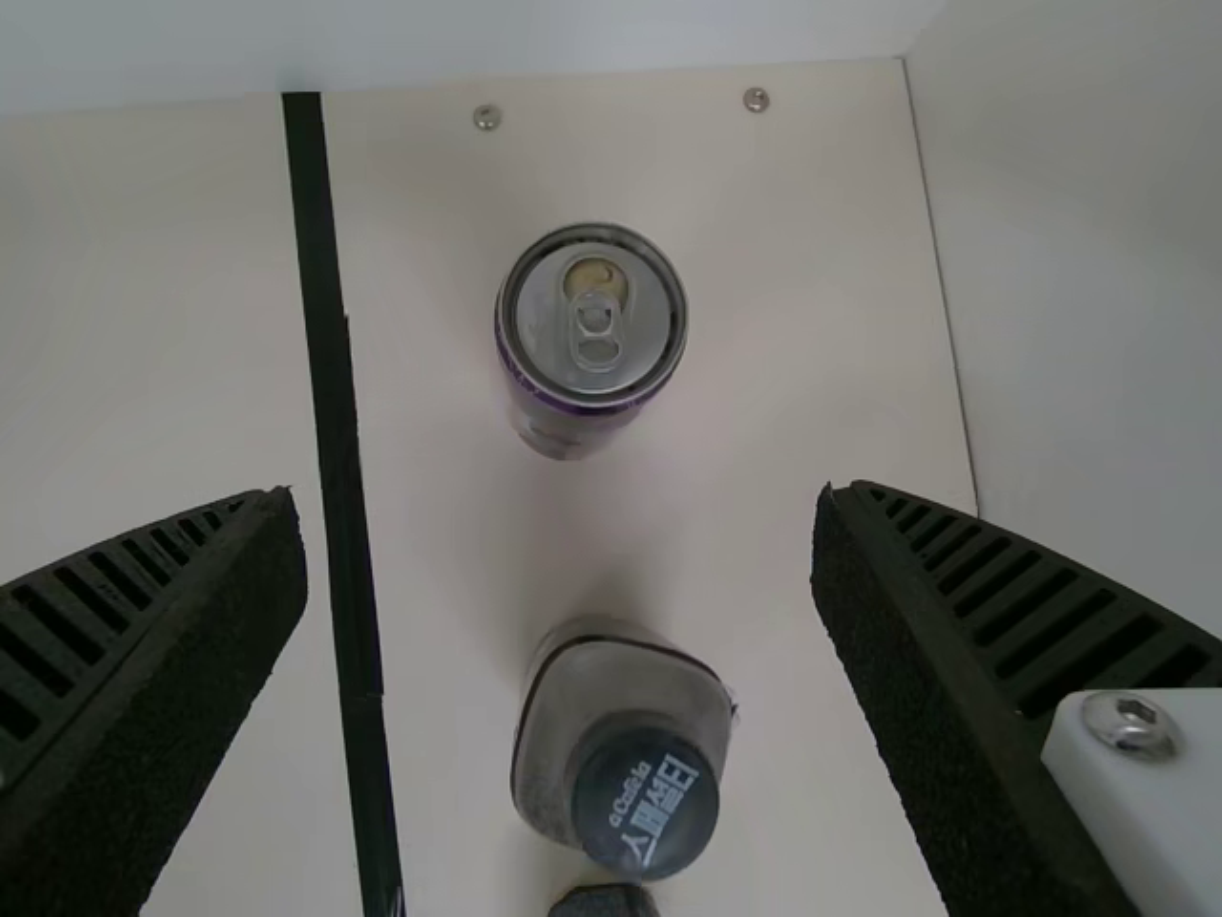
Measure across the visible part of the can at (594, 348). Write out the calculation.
Real size ≈ 5.4 cm
Opposite edges: (514, 268), (646, 400)
Size in the image = √((646 - 514)² + (400 - 268)²) = 187 px
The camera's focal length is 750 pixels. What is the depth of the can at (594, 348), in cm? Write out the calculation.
Depth = focal length · real size / size in the image = 750 · 5.4 / 187 = 21.7 cm
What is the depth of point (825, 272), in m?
0.386
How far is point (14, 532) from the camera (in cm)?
33.4
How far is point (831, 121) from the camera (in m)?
0.394
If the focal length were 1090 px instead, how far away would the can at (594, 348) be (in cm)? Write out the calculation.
Depth = focal length · real size / size in the image = 1090 · 5.4 / 187 = 31.5 cm
